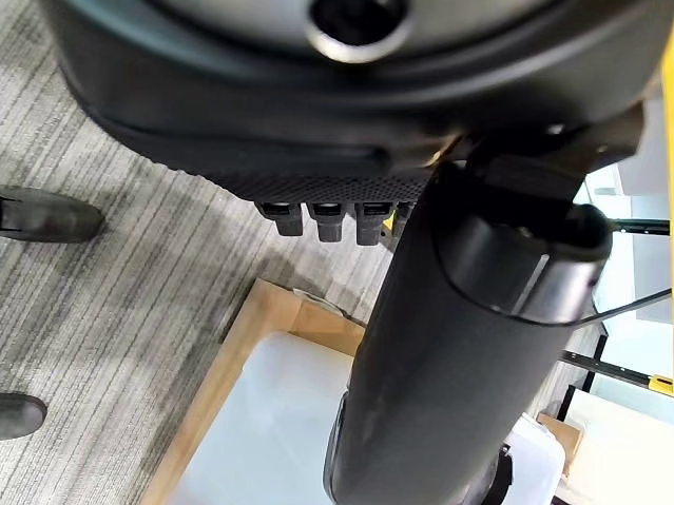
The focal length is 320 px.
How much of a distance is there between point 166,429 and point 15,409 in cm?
21.2

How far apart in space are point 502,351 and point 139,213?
558 millimetres

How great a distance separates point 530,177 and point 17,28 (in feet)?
2.01

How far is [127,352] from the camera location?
517 mm

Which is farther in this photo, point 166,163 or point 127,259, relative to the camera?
point 127,259

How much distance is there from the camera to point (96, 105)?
0.06 m

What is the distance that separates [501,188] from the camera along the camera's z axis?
6.2 centimetres

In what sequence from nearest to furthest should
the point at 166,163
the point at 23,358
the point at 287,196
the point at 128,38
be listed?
the point at 128,38 < the point at 166,163 < the point at 287,196 < the point at 23,358

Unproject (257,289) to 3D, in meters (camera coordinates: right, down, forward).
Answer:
(-0.148, 0.070, 0.602)

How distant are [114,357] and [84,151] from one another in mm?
310

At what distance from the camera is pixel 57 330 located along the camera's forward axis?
1.534 feet

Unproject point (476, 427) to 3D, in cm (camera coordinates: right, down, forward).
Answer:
(3.4, 4.3, 7.5)

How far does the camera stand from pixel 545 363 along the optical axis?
0.07 metres

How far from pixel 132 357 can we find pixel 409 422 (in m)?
0.58

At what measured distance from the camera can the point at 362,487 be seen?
0.09 metres

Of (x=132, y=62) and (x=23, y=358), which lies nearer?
(x=132, y=62)

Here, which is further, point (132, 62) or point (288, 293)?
point (288, 293)

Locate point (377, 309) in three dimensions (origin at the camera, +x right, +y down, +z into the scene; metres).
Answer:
(0.011, 0.015, 0.082)

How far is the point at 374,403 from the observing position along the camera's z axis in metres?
0.08

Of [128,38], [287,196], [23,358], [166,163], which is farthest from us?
[23,358]

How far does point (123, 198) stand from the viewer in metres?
0.49

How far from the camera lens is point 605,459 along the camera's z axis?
4.674ft
